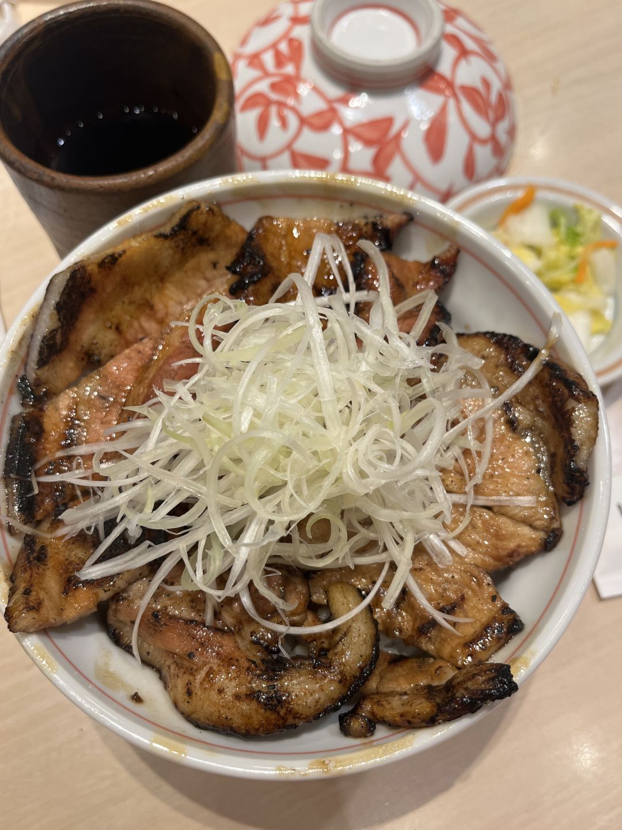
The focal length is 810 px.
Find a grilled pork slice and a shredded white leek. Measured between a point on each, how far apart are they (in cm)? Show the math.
Grilled pork slice: at (242, 677), depth: about 20.5 cm
Shredded white leek: at (296, 446), depth: about 20.4 cm
Gap in the image plane: about 6.0 cm
Depth gap = 20.5 - 20.4 = 0.1 cm
Distance = sqrt(gap in the image plane^2 + depth gap^2) = sqrt(6.0^2 + 0.1^2) = 6.0 cm
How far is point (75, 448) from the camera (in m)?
0.22
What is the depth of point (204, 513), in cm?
21.0
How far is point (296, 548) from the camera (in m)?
0.21
